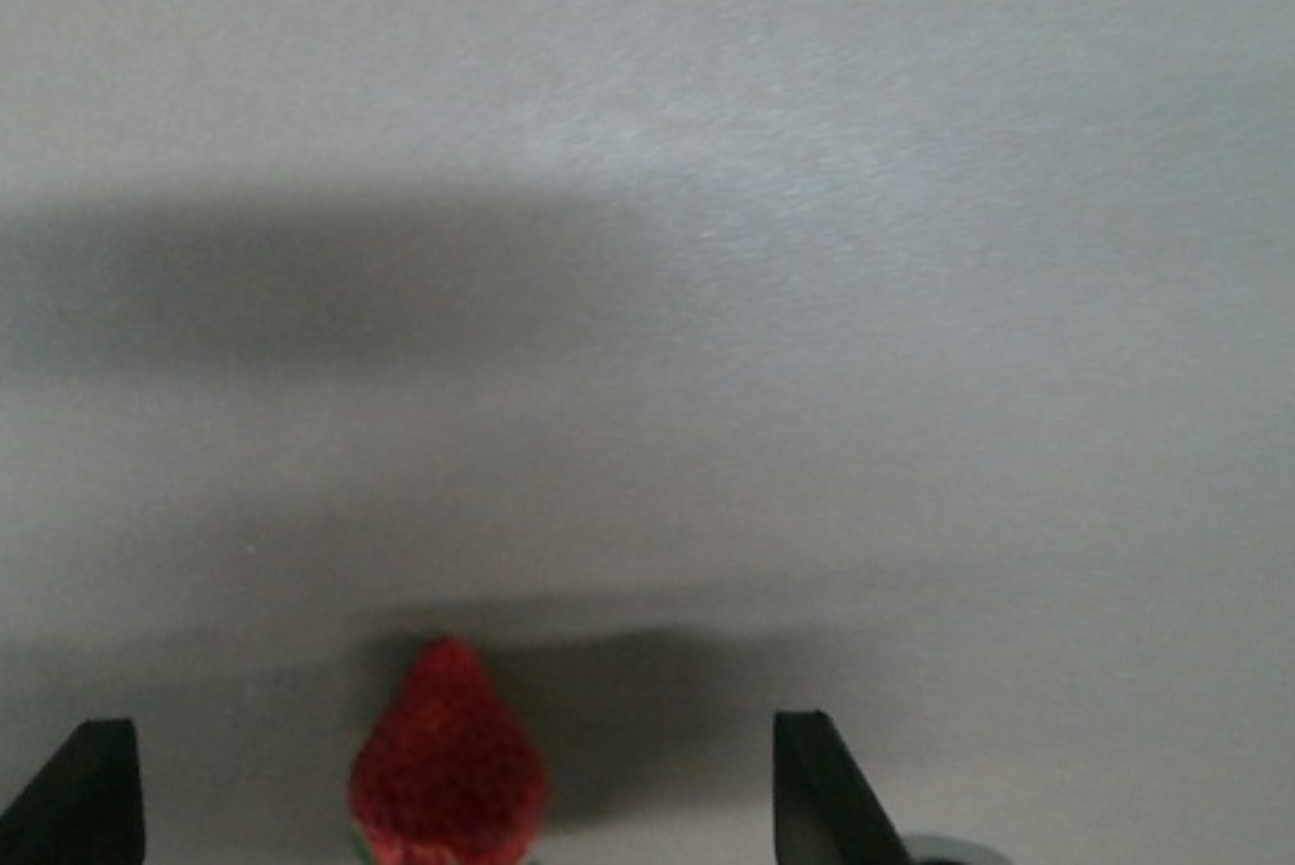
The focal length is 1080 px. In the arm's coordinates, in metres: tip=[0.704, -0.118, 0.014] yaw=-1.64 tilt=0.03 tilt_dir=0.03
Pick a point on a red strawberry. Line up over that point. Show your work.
Red strawberry: pixel (446, 782)
Going straight down, the gripper lands at: (461, 714)
Gap right in the image ≈ -0.002 m
Gap up in the image ≈ -0.008 m
Image right, in the arm's axes = (cos(yaw), sin(yaw)) = (cos(-1.64), sin(-1.64)) = (-0.069, -0.998)
Image up, in the arm's axes = (-sin(yaw), cos(yaw)) = (0.998, -0.069)
Move = gap right × image right + gap up × image up = -0.002 × (-0.069, -0.998) + (-0.008) × (0.998, -0.069) = (-0.008, 0.003) m
New position = tip + move = (0.704, -0.118) + (-0.008, 0.003) = (0.696, -0.115) m
Distance to move = √((-0.008)² + 0.003²) = 0.009 m
Already lined up (within 0.02 m)? 0.009 < 0.02, so yes
